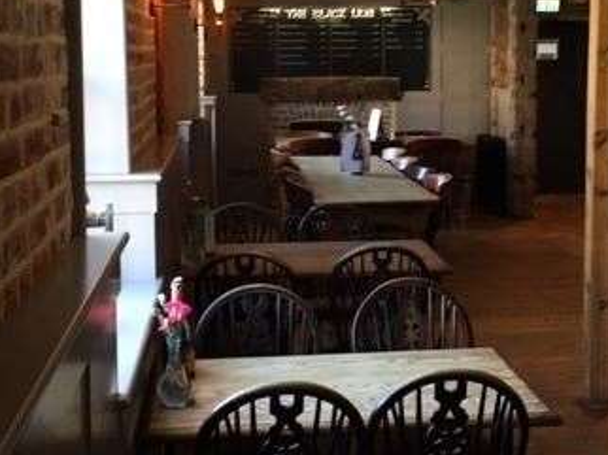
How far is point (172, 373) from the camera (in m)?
2.65
